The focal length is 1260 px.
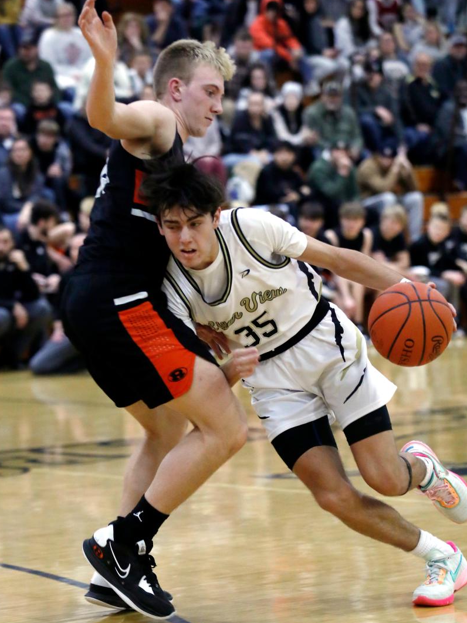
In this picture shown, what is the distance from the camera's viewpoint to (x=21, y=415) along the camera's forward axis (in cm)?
948

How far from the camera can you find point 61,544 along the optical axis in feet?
17.4

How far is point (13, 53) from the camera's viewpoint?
1548 cm

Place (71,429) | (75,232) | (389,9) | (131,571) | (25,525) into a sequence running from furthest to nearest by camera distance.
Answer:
(389,9)
(75,232)
(71,429)
(25,525)
(131,571)

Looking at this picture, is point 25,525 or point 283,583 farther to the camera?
point 25,525

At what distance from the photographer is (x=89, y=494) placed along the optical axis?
253 inches

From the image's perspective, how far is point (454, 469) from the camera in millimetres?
6856

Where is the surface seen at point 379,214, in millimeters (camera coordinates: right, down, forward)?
(1874, -1248, 16221)

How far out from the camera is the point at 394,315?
4.40 m

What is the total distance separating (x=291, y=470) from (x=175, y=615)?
2.14ft

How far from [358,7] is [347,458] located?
13.3 m

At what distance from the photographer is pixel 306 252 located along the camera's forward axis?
170 inches

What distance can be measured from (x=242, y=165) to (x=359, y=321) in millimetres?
2414

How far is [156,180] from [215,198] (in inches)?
8.0

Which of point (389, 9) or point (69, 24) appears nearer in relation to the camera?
point (69, 24)

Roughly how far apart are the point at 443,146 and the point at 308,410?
15.1m

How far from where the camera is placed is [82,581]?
473cm

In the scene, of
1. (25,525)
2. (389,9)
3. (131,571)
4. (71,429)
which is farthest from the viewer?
(389,9)

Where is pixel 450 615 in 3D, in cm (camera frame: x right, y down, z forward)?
(72, 100, 415)

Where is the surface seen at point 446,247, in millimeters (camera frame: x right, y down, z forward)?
(2734, -818, 16227)

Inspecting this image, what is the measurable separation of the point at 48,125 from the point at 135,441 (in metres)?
6.48

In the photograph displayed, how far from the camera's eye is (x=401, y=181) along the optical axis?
16995 millimetres
